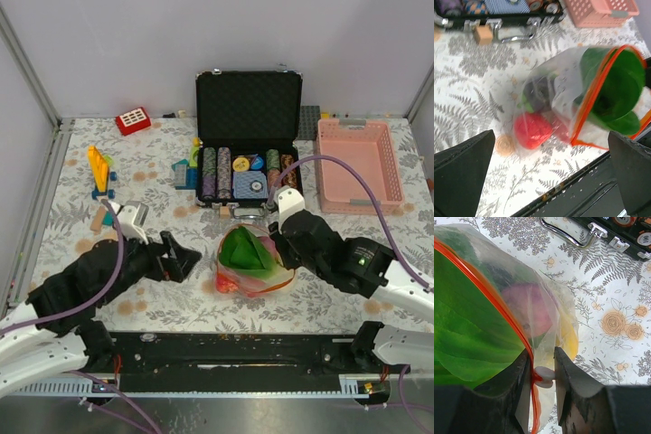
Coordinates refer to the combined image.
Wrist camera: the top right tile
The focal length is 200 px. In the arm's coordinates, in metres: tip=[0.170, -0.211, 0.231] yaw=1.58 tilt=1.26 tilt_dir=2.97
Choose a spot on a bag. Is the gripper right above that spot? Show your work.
Bag: pixel (573, 104)
Spot straight below the gripper: (486, 158)
Error right in the image ≈ 0.053 m
Error up in the image ≈ 0.049 m
Image right, in the arm's axes = (cos(yaw), sin(yaw)) = (cos(1.58), sin(1.58)) = (-0.009, 1.000)
Image up, in the arm's axes = (-sin(yaw), cos(yaw)) = (-1.000, -0.009)
Move = error right · image right + error up · image up = 0.053 · (-0.009, 1.000) + 0.049 · (-1.000, -0.009) = (-0.049, 0.053) m
Target = tip + move = (0.170, -0.211) + (-0.049, 0.053) = (0.121, -0.158) m
Distance to move = √((-0.049)² + 0.053²) = 0.072 m
Lined up (within 0.02 m)? 0.072 ≥ 0.02, so no
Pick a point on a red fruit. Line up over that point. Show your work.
Red fruit: pixel (532, 130)
Spot straight below the gripper: (486, 158)
Error right in the image ≈ 0.059 m
Error up in the image ≈ 0.044 m
Image right, in the arm's axes = (cos(yaw), sin(yaw)) = (cos(1.58), sin(1.58)) = (-0.009, 1.000)
Image up, in the arm's axes = (-sin(yaw), cos(yaw)) = (-1.000, -0.009)
Move = error right · image right + error up · image up = 0.059 · (-0.009, 1.000) + 0.044 · (-1.000, -0.009) = (-0.045, 0.059) m
Target = tip + move = (0.170, -0.211) + (-0.045, 0.059) = (0.125, -0.152) m
Distance to move = √((-0.045)² + 0.059²) = 0.074 m
Lined up before moving (within 0.02 m)? 0.074 ≥ 0.02, so no
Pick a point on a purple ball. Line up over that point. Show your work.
Purple ball: pixel (539, 92)
Spot straight below the gripper: (486, 158)
Error right in the image ≈ 0.047 m
Error up in the image ≈ 0.093 m
Image right, in the arm's axes = (cos(yaw), sin(yaw)) = (cos(1.58), sin(1.58)) = (-0.009, 1.000)
Image up, in the arm's axes = (-sin(yaw), cos(yaw)) = (-1.000, -0.009)
Move = error right · image right + error up · image up = 0.047 · (-0.009, 1.000) + 0.093 · (-1.000, -0.009) = (-0.093, 0.046) m
Target = tip + move = (0.170, -0.211) + (-0.093, 0.046) = (0.077, -0.165) m
Distance to move = √((-0.093)² + 0.046²) = 0.104 m
Lined up before moving (within 0.02 m)? 0.104 ≥ 0.02, so no
